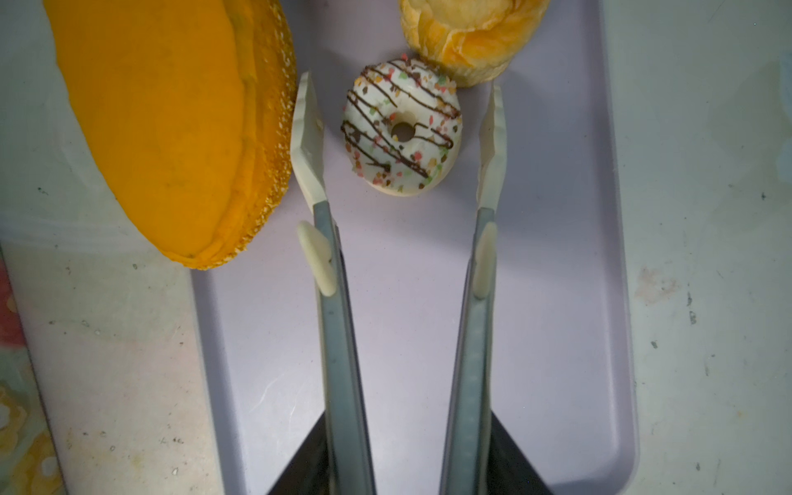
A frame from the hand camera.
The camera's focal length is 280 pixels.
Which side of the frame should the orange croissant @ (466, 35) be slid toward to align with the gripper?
Left
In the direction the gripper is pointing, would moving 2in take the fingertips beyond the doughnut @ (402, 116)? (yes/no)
No
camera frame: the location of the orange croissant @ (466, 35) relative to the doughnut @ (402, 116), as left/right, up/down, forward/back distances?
Right 1.3in / up 1.3in / back 0.5in
